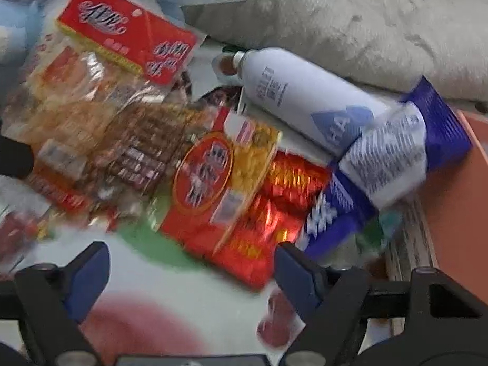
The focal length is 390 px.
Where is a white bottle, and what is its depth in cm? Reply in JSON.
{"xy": [327, 109], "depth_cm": 30.0}
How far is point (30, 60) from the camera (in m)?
0.272
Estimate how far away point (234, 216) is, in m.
0.237
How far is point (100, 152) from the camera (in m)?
0.255
